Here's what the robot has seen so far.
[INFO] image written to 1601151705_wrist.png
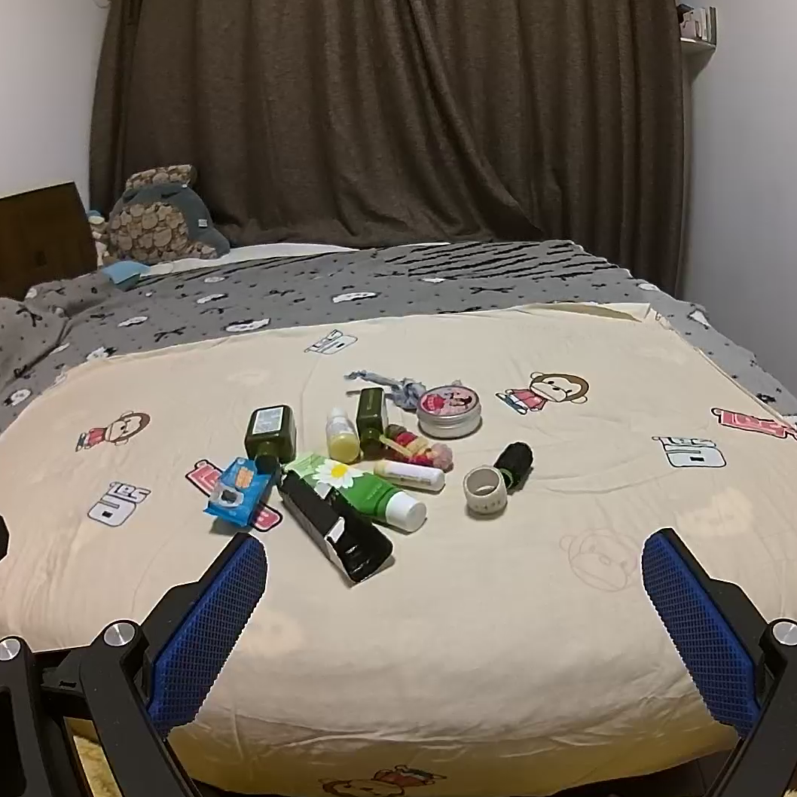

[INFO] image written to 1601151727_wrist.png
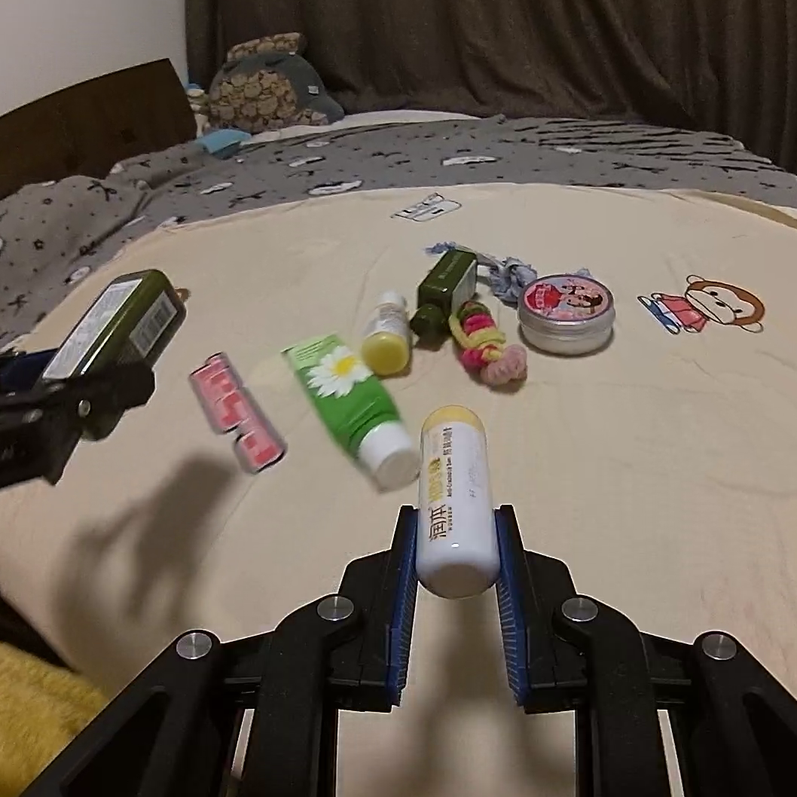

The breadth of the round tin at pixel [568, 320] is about 2.6 in.
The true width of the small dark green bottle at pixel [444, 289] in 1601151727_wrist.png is 1.3 in.
